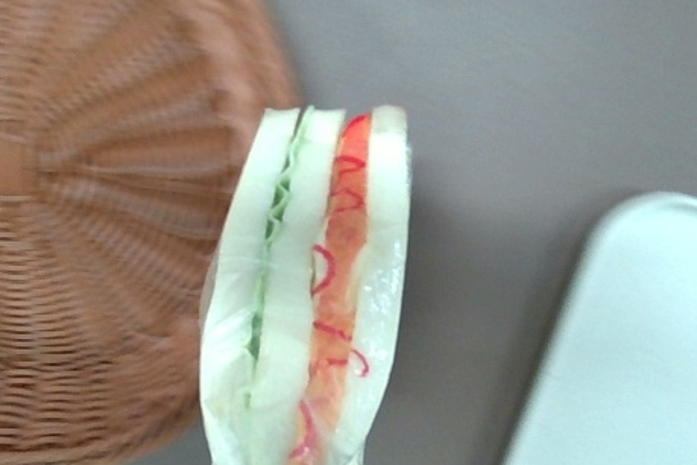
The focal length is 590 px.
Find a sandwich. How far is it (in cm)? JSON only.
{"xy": [309, 310], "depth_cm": 13.9}
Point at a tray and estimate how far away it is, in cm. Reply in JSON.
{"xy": [691, 429], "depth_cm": 30.4}
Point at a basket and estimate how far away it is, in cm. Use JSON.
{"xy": [8, 186], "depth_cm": 29.1}
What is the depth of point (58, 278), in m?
0.303
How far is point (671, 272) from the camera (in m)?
0.283
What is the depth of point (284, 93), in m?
0.223
